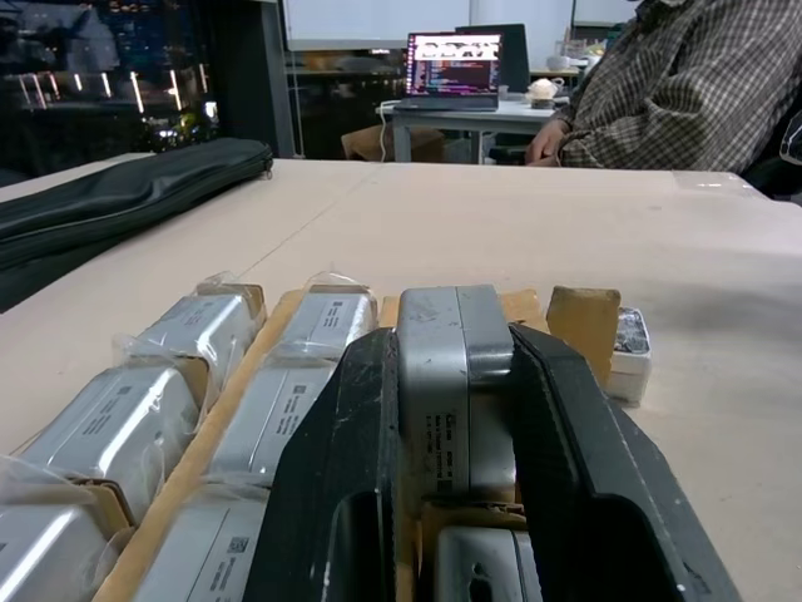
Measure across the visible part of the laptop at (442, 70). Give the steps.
Real span ≈ 28.6 cm
Endpoints: (407, 70), (499, 72)
Apparent span = √((499 - 407)² + (72 - 70)²) = 92 px
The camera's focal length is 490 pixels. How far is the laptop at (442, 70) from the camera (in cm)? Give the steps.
Depth = focal length · real span / apparent span = 490 · 28.6 / 92 = 152.3 cm
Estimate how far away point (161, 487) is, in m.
0.12
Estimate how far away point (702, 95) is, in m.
0.67
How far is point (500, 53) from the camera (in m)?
1.47
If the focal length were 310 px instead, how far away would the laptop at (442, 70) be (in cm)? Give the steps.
Depth = focal length · real span / apparent span = 310 · 28.6 / 92 = 96.4 cm
